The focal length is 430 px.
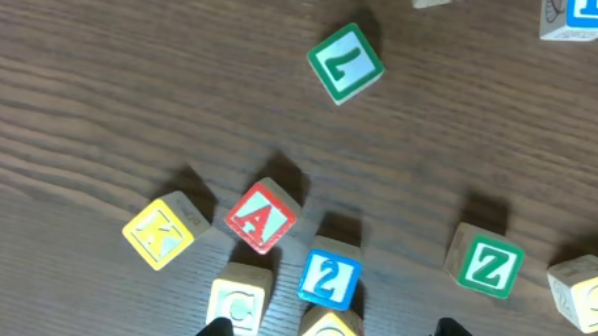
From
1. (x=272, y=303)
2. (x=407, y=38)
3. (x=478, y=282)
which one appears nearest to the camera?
(x=478, y=282)

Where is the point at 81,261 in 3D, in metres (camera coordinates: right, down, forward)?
(-0.137, 0.060, 0.276)

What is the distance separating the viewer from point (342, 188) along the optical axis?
254 millimetres

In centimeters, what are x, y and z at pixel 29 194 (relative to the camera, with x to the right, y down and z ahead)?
(-16.7, 1.7, 27.5)

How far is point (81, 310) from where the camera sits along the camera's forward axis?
27.9 cm

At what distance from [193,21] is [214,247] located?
13.4 cm

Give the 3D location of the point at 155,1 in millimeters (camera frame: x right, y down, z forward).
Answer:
(-82, -95, 257)

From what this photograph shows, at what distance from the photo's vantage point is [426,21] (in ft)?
0.79

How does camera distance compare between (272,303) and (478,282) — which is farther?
(272,303)

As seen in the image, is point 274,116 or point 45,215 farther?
point 45,215

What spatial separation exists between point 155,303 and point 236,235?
0.07 metres

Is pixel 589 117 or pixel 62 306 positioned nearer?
pixel 589 117

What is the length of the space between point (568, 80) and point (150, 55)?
0.798 feet

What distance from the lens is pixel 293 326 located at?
0.27 m

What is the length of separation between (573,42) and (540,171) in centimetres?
7.5

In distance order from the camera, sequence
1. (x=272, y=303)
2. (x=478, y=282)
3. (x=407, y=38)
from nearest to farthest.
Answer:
(x=478, y=282), (x=407, y=38), (x=272, y=303)

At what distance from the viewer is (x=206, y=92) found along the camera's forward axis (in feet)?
0.85

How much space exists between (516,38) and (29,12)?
0.928 ft

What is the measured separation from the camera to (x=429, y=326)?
0.26 m

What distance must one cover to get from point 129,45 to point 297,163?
0.394ft

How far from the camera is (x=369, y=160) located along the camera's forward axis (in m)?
0.25

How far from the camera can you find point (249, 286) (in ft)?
0.77

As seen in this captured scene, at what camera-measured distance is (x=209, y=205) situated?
264 millimetres
